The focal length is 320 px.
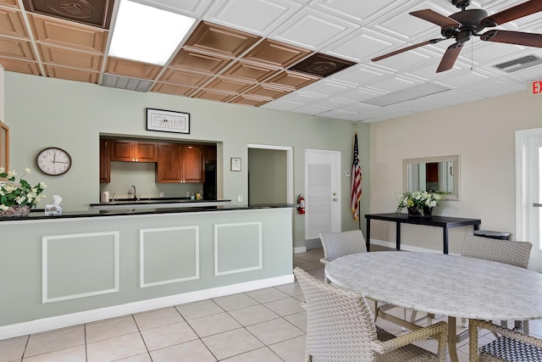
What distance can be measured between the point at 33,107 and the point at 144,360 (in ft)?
11.9

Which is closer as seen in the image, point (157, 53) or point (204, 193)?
point (157, 53)

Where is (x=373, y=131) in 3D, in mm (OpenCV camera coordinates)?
(2319, -1107, 7266)

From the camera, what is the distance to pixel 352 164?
7.11 meters

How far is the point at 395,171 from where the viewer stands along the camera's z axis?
673 centimetres

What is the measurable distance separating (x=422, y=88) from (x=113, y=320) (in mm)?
4867

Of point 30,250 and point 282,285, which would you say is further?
point 282,285

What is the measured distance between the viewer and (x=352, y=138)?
23.3 ft

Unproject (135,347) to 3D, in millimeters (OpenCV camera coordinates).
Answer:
(-1106, 1350, 2623)

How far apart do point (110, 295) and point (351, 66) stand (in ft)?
12.0

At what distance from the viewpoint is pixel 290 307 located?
11.4ft

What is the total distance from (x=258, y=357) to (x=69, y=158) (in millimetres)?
3679

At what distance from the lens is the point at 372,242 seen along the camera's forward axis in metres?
7.20

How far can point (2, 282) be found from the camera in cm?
278

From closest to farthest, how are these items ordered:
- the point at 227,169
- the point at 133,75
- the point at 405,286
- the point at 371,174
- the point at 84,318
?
the point at 405,286 < the point at 84,318 < the point at 133,75 < the point at 227,169 < the point at 371,174

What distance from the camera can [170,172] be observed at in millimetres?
7172

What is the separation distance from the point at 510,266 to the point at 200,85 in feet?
13.4

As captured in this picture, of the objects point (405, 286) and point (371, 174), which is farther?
point (371, 174)

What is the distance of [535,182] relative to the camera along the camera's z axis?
474 centimetres

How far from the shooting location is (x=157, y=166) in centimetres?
714

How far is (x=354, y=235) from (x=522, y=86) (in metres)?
3.60

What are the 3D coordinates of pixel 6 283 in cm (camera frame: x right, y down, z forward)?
(-229, 89, 279)

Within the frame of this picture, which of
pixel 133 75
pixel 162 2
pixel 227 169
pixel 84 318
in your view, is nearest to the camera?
pixel 162 2
